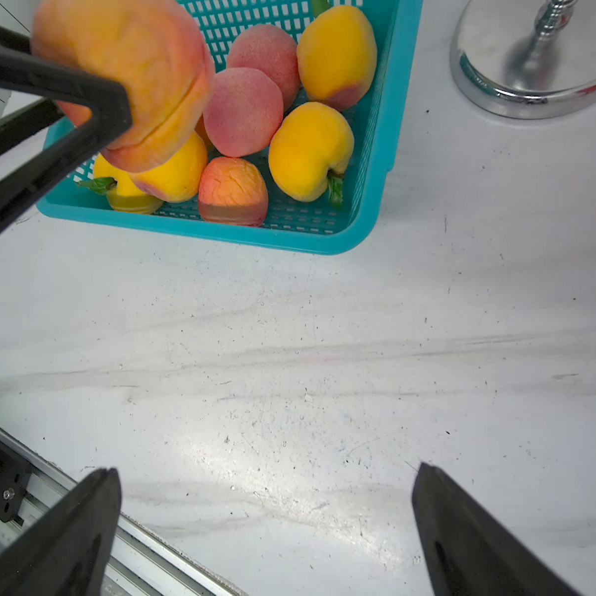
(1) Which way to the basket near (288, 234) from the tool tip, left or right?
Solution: right
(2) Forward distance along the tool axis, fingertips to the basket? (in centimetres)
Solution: 17.9 centimeters
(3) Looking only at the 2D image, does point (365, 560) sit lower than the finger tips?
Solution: yes
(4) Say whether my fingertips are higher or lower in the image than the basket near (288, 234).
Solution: lower
